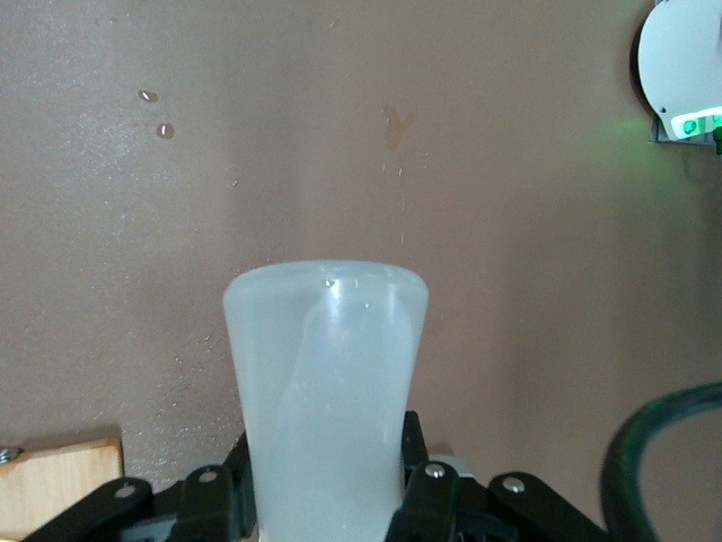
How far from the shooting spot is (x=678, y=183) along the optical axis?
57.4cm

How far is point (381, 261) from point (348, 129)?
12.3 centimetres

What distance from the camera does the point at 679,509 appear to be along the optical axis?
62.7 centimetres

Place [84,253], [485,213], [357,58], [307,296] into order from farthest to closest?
[485,213]
[357,58]
[84,253]
[307,296]

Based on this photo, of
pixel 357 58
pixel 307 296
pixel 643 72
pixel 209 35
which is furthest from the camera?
pixel 643 72

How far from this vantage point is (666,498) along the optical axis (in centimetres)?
61.2

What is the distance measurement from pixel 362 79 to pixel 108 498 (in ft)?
1.211

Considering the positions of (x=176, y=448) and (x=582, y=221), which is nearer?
(x=176, y=448)

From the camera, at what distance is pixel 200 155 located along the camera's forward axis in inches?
13.39

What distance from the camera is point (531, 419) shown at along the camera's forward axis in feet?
1.645

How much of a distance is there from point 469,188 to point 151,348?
1.071 ft

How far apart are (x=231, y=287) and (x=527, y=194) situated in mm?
415

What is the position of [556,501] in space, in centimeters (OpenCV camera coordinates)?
(4.5, 5.3, 10.1)

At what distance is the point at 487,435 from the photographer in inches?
18.79

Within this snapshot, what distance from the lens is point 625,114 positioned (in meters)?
0.524

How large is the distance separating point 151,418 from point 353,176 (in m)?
0.261

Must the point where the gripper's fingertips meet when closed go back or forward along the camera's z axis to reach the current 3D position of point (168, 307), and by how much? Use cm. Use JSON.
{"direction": "forward", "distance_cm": 17.6}

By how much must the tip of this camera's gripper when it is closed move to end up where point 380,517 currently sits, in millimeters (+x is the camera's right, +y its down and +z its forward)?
(15, 5, -48)

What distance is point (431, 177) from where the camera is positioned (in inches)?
16.72

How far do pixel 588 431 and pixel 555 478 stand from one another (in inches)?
2.82

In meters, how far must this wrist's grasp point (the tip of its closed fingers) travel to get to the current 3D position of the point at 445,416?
0.317

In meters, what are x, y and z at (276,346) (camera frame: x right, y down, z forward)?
(-0.024, 0.021, 0.122)

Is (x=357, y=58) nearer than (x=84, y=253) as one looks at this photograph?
No

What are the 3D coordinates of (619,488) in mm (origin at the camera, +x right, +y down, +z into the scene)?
(65, 55, 110)

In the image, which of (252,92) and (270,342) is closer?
(270,342)

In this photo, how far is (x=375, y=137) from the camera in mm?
398

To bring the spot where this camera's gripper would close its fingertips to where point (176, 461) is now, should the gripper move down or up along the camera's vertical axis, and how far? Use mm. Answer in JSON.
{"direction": "down", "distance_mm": 93}
